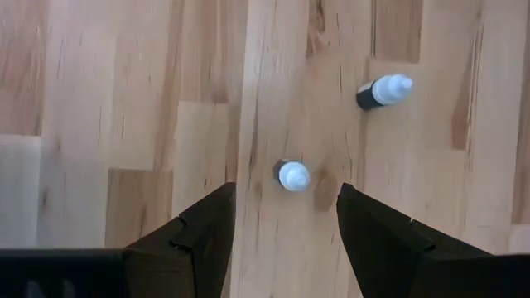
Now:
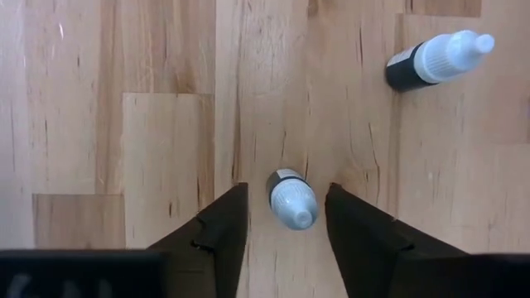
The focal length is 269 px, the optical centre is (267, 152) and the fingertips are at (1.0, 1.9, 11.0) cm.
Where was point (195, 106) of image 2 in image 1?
[227, 113]
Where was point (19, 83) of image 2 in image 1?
[107, 92]
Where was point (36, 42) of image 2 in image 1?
[122, 64]
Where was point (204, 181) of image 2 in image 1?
[231, 164]
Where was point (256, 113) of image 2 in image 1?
[268, 120]
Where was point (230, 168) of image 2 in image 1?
[249, 155]
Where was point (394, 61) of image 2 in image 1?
[361, 90]
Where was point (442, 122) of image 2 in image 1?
[394, 131]
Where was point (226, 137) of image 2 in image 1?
[247, 135]
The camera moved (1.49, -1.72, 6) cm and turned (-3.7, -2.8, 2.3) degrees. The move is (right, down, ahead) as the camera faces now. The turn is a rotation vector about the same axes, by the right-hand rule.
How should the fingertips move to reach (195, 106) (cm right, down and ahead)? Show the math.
Same point in image 1: (227, 113)
Lens distortion: small
Without the rotation = (227, 113) rotated by (3.7, 2.8, -2.3) degrees = (238, 97)
Shift in x = 238 − 195 = 43 px
Pixels from centre = 238 − 267 = -29 px
Depth = (focal length × move right − pixels from centre × move ahead) ÷ shift = (269 × 1.49 − (-29) × 6) ÷ 43 = (400.81 − (-174)) ÷ 43 = 574.81 ÷ 43 = 13.4 cm
Right of the camera = (x − centre x) × depth ÷ focal length = (195 − 267) × 13.4 ÷ 269 = -3.6 cm
Down from the camera = (y − centre y) × depth ÷ focal length = (106 − 152) × 13.4 ÷ 269 = -2.3 cm
Offset = (right, down, depth) − fingertips = (-3.6, -2.3, 13.4) − (1.0, 1.9, 11.0) = (-4.6, -4.2, 2.4) cm
Would the fingertips close on that exact spot? no
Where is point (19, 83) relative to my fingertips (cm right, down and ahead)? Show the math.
Same point in image 1: (107, 92)
Lens distortion: small
Without the rotation = (107, 92) rotated by (3.7, 2.8, -2.3) degrees = (119, 82)
Shift in x = 119 − 19 = 100 px
Pixels from centre = 119 − 267 = -148 px
Depth = (focal length × move right − pixels from centre × move ahead) ÷ shift = (269 × 1.49 − (-148) × 6) ÷ 100 = (400.81 − (-888)) ÷ 100 = 1288.81 ÷ 100 = 12.9 cm
Right of the camera = (x − centre x) × depth ÷ focal length = (19 − 267) × 12.9 ÷ 269 = -11.9 cm
Down from the camera = (y − centre y) × depth ÷ focal length = (83 − 152) × 12.9 ÷ 269 = -3.3 cm
Offset = (right, down, depth) − fingertips = (-11.9, -3.3, 12.9) − (1.0, 1.9, 11.0) = (-12.9, -5.2, 1.9) cm
Would the fingertips close on that exact spot? no
